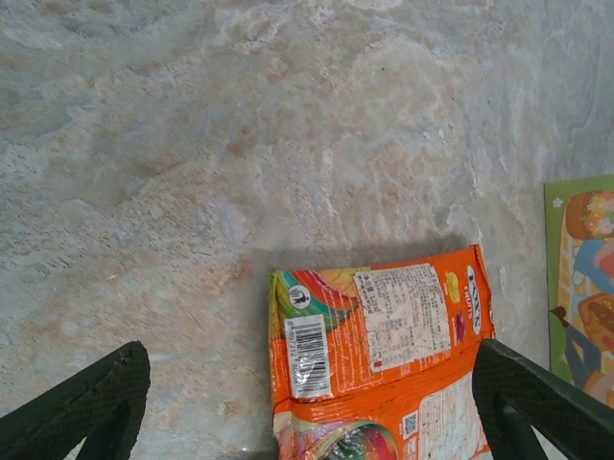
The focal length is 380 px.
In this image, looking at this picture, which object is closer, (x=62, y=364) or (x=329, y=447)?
(x=62, y=364)

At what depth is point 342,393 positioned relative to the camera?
0.563 ft

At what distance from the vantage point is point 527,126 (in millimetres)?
323

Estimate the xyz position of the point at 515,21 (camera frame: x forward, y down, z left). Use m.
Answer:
(0.328, -0.185, -0.185)

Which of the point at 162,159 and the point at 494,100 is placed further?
the point at 494,100

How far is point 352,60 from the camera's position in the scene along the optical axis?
0.739 feet

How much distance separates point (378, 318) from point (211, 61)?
148 mm

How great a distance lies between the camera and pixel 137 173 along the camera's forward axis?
0.519 feet

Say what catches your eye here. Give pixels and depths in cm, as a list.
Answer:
- flat orange packet [384,327]: 18.5 cm

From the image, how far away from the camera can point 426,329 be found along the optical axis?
7.89 inches

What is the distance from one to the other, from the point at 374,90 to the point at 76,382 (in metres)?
0.22

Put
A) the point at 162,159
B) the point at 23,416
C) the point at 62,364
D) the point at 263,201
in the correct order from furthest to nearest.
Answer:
the point at 263,201
the point at 162,159
the point at 62,364
the point at 23,416

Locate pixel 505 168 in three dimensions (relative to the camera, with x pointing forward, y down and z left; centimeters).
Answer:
(30.1, -5.1, -16.0)

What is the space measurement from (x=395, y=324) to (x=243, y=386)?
8.0 centimetres

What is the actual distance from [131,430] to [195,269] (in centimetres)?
8.6

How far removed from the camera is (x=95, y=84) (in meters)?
0.15

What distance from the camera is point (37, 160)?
0.459 feet

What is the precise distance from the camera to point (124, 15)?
160 millimetres
